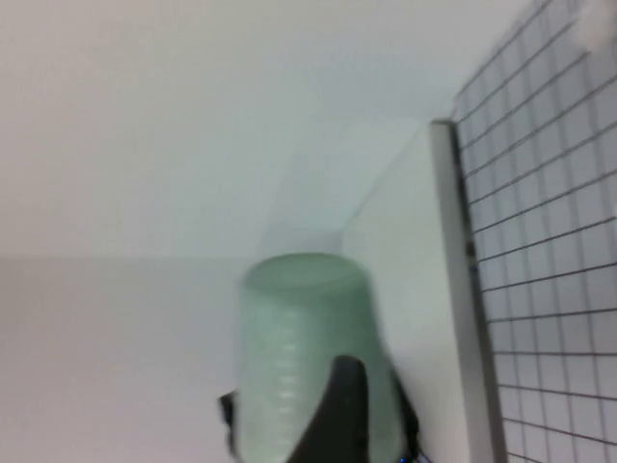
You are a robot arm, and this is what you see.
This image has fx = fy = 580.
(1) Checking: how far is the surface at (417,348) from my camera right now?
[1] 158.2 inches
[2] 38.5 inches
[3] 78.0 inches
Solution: 2
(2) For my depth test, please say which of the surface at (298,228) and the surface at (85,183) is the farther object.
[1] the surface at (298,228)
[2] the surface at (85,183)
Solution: 1
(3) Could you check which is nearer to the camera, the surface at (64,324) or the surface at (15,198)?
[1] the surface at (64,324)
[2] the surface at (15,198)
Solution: 2
